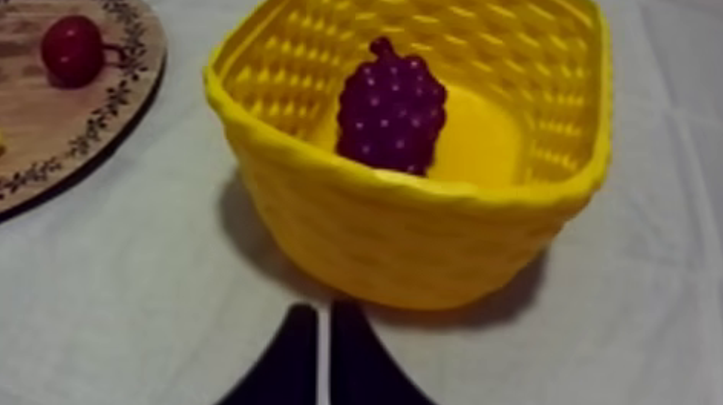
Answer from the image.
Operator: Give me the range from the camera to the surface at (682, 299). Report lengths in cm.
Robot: 31.9
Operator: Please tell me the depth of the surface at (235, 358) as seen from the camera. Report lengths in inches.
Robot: 10.8
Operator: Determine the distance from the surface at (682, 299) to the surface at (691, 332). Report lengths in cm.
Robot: 2.2
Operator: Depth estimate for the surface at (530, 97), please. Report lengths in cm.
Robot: 39.0
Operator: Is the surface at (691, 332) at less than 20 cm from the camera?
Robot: no
